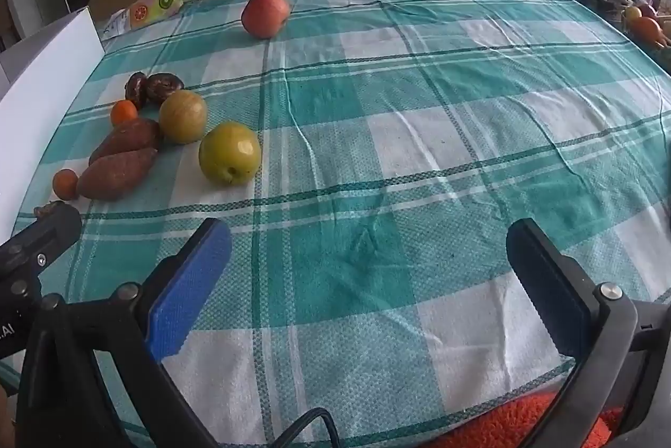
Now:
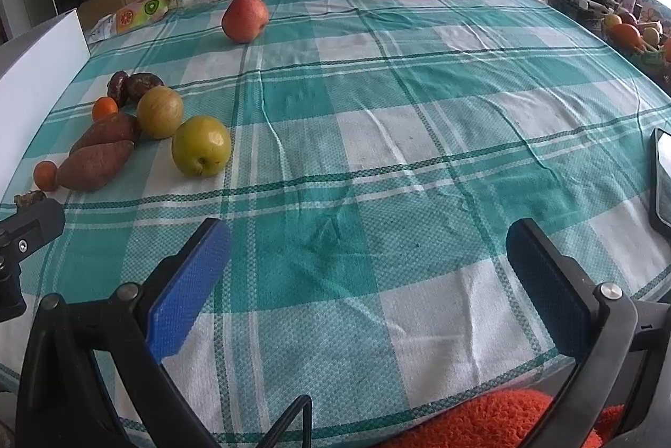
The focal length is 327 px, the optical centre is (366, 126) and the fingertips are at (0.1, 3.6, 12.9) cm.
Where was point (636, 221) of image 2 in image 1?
[658, 228]
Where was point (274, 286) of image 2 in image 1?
[313, 299]
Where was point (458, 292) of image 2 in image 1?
[492, 302]
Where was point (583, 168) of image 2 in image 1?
[610, 174]
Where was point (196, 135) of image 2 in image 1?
[225, 144]
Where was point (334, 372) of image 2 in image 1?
[374, 383]
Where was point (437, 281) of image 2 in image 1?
[472, 291]
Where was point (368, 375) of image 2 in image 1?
[406, 384]
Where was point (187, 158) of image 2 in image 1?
[216, 168]
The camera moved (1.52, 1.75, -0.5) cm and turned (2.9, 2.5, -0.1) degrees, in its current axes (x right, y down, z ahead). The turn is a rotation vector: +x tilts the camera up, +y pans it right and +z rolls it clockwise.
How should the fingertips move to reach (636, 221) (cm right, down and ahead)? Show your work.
In image 1: (658, 228)
Lens distortion: too large to triangulate
Depth ≈ 19.9 cm
Right of the camera ≈ 23.0 cm
Down from the camera ≈ 8.1 cm
Offset = (right, down, depth) - fingertips = (23.0, 8.1, 19.9) - (0.1, 3.6, 12.9) = (22.9, 4.5, 7.0) cm
Between the fingers? no
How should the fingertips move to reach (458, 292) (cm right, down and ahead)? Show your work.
In image 1: (492, 302)
Lens distortion: too large to triangulate
Depth ≈ 17.3 cm
Right of the camera ≈ 5.5 cm
Down from the camera ≈ 10.0 cm
Offset = (right, down, depth) - fingertips = (5.5, 10.0, 17.3) - (0.1, 3.6, 12.9) = (5.4, 6.4, 4.4) cm
Between the fingers? no
